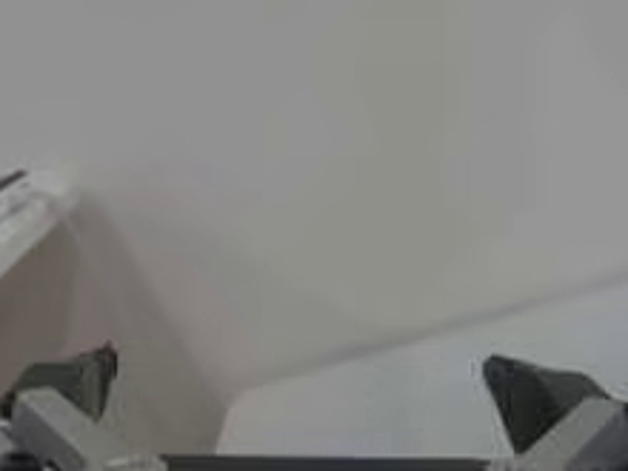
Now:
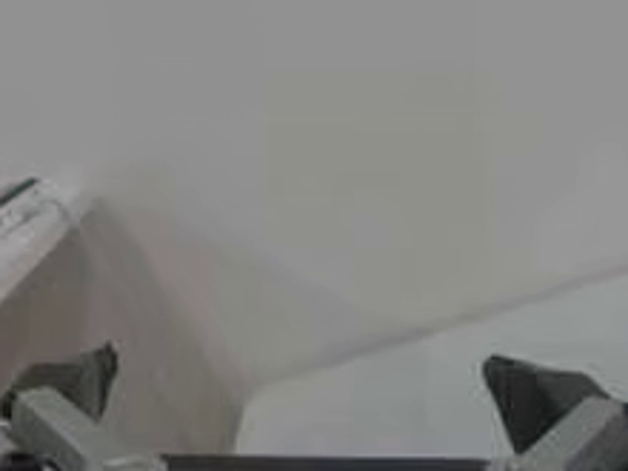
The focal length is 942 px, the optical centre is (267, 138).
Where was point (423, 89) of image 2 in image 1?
[418, 91]
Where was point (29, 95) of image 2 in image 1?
[20, 86]
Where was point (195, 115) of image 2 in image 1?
[187, 111]
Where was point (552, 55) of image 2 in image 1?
[548, 60]
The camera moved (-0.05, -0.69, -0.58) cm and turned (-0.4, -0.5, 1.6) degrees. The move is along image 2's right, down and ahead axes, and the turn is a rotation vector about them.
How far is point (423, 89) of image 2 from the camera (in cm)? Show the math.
Same point in image 1: (418, 91)
Lens distortion: small
With the camera's turn undone = (418, 91) rotated by (0.4, 0.5, -1.6) degrees = (425, 80)
Disparity in y = 80 - 89 = -9 px, too small to triangulate
Estimated depth ~ 69.6 cm
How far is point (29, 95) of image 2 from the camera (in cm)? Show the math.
Same point in image 1: (20, 86)
Lens distortion: small
With the camera's turn undone = (20, 86) rotated by (0.4, 0.5, -1.6) degrees = (27, 86)
Disparity in y = 86 - 95 = -9 px, too small to triangulate
Estimated depth ~ 73.9 cm
